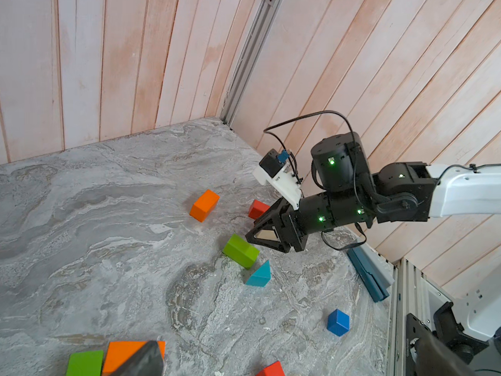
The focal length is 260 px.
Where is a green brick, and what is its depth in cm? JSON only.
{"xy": [238, 249], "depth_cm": 46.6}
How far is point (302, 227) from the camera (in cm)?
40.7
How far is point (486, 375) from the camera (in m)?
0.644
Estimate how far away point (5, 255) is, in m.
0.316
